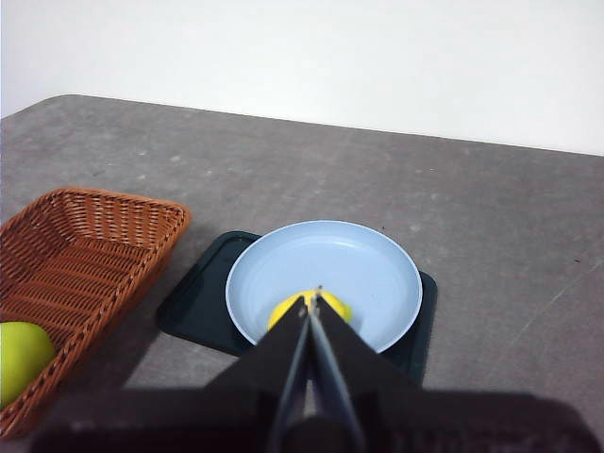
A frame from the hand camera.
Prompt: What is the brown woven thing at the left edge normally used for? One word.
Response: Storage

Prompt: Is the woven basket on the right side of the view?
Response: No, the woven basket is on the left side.

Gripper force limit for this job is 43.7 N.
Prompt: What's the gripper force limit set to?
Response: The gripper force limit is 43.7 N.

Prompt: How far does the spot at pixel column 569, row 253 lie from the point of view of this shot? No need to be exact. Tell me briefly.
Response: 51 centimetres.

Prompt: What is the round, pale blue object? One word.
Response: Plate

